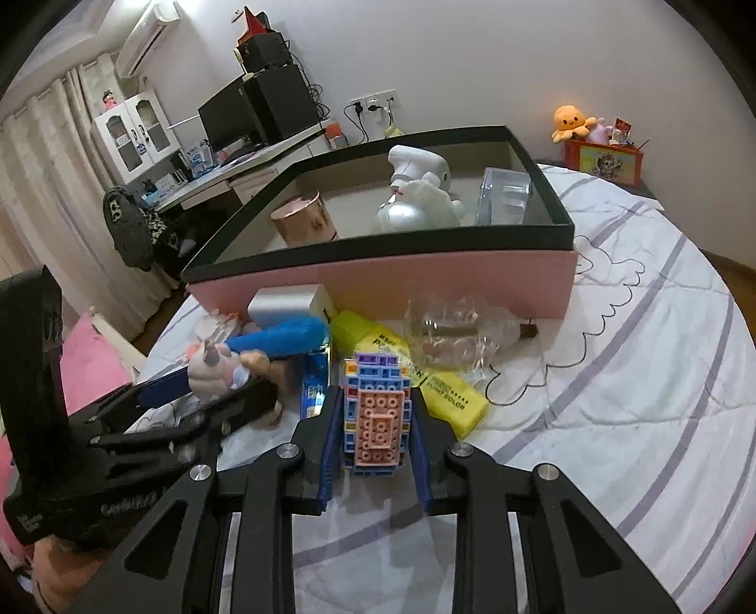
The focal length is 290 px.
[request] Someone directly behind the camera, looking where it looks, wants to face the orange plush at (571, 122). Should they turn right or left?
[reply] right
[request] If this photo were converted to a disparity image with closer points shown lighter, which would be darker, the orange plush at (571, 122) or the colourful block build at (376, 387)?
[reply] the orange plush
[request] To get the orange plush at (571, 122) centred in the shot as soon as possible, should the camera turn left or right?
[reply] right
